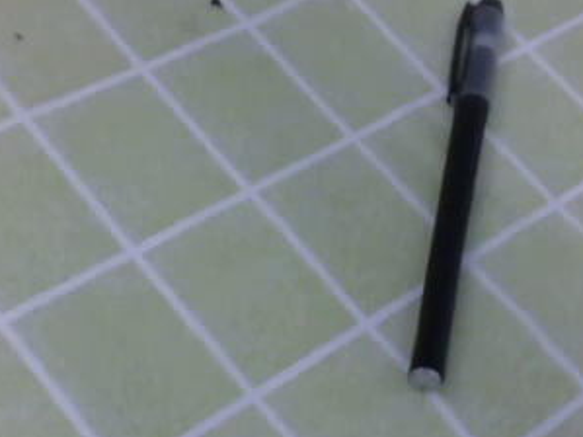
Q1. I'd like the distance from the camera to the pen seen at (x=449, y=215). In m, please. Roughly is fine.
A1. Approximately 0.34 metres.

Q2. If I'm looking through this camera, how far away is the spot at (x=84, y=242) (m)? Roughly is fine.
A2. 0.30 metres from the camera.

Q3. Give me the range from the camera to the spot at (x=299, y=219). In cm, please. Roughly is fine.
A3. Looks like 33 centimetres.

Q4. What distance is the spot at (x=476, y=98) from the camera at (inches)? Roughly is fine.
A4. It's about 14 inches away.

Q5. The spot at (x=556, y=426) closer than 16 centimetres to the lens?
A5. No

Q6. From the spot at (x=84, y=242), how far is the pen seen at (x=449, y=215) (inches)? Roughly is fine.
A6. 4 inches or so.

